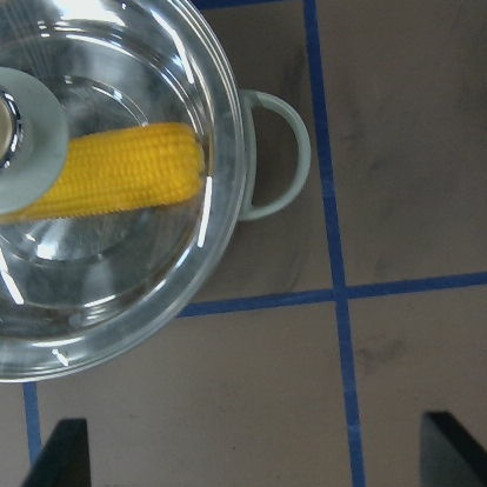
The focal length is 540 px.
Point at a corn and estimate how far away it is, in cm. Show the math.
Position in the image: (145, 166)
Endpoints: (92, 135), (103, 213)
Size in pixels = sqrt((103 - 92)^2 + (213 - 135)^2) = 79 px
Physical size: about 4.9 cm
Distance from the camera = focal length * physical size / size in pixels = 540 * 4.9 / 79 = 33.5 cm
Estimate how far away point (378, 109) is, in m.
0.417
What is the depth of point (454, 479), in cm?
12.5
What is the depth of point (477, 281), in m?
0.413
